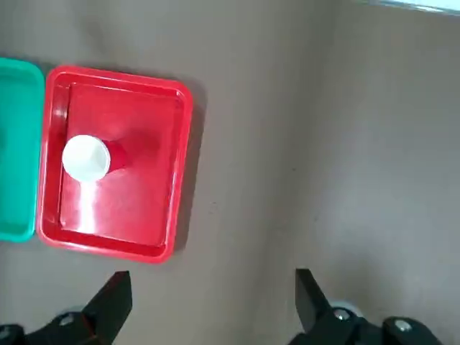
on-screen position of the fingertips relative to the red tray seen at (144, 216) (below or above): Below.
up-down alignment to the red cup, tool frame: Up by 46 mm.
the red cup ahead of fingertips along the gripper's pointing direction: 271 mm.
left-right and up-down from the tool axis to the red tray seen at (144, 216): Left by 160 mm, then down by 73 mm.
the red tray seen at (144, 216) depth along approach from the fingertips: 377 mm.
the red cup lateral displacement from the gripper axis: Left by 208 mm.
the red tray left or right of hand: Left.
